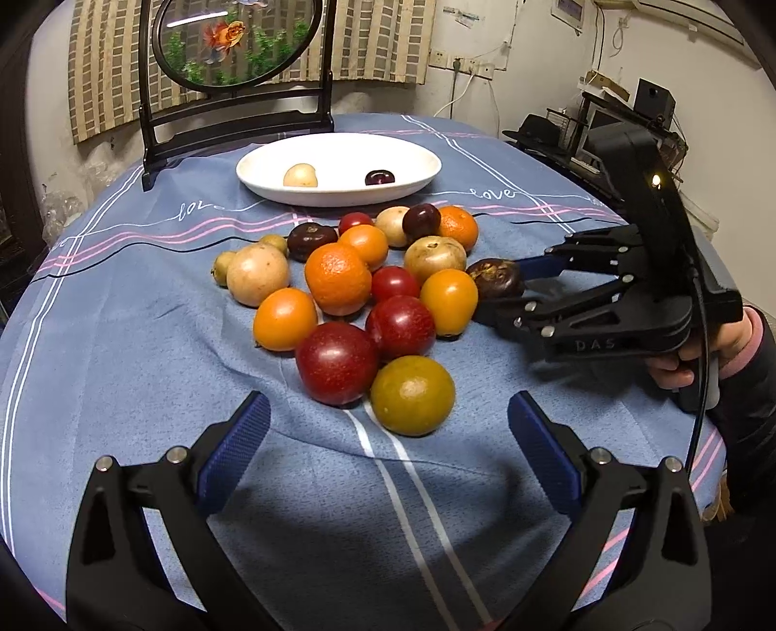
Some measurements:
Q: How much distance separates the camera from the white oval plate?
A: Around 0.25 metres.
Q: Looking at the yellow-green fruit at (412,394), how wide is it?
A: Around 0.04 metres, I'd say.
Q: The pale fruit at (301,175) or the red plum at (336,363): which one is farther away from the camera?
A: The more distant is the pale fruit.
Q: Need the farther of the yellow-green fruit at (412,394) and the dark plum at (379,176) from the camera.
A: My answer is the dark plum.
